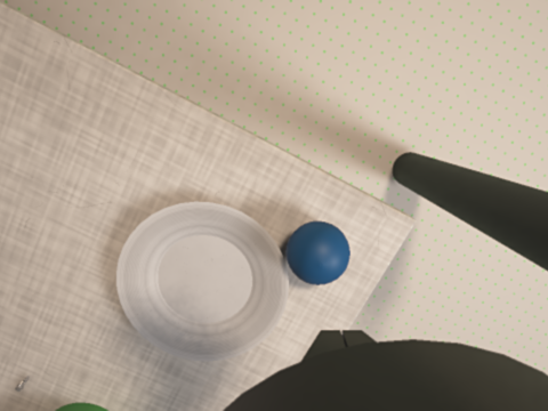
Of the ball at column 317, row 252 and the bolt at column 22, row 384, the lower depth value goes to the ball.
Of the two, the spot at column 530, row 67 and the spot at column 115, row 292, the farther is the spot at column 530, row 67.
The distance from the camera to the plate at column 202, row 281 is 41.5 cm.
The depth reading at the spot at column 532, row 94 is 96.7 cm.
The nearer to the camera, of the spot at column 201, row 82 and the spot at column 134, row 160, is the spot at column 134, row 160.
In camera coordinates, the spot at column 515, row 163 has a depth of 100.8 cm.
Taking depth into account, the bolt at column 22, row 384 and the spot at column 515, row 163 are 112.3 cm apart.
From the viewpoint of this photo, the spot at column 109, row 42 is 95.7 cm away.
